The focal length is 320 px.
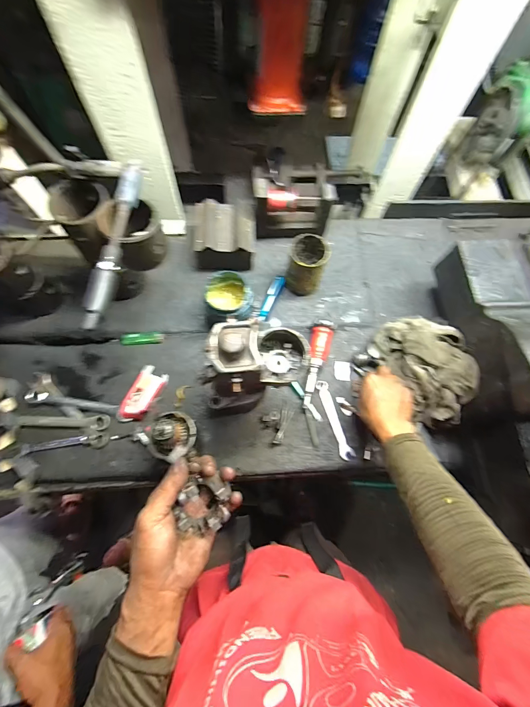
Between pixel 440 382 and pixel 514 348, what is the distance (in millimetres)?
133

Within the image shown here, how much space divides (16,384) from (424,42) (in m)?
1.233

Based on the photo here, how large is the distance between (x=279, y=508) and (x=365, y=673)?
1198mm

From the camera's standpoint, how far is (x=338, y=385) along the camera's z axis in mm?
657

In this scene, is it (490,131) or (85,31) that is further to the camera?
(490,131)

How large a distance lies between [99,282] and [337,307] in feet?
1.583

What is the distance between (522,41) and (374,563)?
2.128 m

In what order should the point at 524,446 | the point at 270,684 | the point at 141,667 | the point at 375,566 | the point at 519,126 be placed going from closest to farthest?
the point at 270,684, the point at 141,667, the point at 524,446, the point at 519,126, the point at 375,566

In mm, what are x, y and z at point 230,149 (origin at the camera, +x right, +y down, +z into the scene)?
(-233, -1369, 2149)

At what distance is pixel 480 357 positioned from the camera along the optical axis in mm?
539

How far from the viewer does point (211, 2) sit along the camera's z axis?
5.370ft

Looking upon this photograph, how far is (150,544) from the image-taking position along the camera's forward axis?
0.310 m

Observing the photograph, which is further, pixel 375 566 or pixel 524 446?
pixel 375 566

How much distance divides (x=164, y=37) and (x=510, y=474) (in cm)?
117.2

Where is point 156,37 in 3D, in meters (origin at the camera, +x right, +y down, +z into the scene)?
(-0.257, -0.745, 0.754)

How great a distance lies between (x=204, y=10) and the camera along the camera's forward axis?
1.663 meters

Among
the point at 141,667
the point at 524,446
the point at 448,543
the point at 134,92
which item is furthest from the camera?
the point at 134,92

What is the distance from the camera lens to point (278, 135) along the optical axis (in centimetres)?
202.0

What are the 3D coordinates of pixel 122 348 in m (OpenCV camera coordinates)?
(-0.306, -0.011, 0.683)

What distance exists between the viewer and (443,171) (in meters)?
1.056

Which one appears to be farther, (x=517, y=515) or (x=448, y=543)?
(x=517, y=515)

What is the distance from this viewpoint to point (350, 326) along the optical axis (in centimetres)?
70.5

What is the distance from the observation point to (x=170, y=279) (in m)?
0.694
